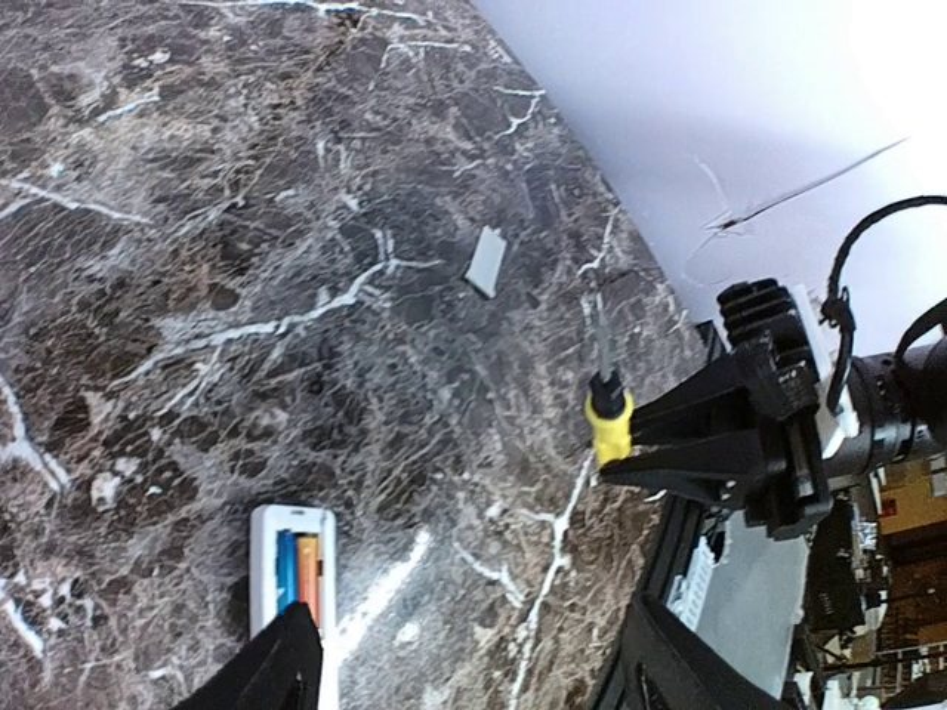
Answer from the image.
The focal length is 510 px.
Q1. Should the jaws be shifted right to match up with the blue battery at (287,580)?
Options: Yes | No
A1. No

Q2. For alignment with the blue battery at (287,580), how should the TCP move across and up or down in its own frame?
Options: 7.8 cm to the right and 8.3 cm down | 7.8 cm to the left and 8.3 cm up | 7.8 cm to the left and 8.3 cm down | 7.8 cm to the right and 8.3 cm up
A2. 7.8 cm to the left and 8.3 cm down

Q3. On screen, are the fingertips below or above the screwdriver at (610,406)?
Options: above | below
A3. below

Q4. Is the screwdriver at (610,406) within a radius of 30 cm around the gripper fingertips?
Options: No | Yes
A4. Yes

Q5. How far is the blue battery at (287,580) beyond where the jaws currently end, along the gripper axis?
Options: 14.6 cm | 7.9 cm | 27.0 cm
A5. 7.9 cm

